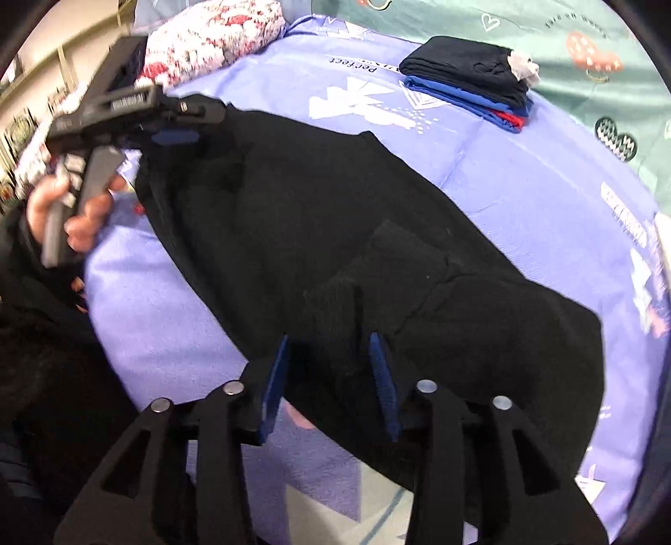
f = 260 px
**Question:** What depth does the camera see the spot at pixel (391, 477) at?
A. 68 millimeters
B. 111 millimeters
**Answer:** B. 111 millimeters

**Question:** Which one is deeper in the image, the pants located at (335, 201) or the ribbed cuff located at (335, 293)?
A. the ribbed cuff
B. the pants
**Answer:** B. the pants

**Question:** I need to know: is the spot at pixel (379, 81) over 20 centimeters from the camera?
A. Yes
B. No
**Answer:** A. Yes

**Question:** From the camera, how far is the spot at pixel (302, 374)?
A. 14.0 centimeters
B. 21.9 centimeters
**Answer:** A. 14.0 centimeters

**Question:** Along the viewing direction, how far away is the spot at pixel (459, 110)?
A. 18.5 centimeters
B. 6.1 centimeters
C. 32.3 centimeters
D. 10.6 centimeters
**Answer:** C. 32.3 centimeters

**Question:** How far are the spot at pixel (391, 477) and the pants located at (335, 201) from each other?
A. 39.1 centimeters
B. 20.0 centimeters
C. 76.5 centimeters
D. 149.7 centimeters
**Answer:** B. 20.0 centimeters

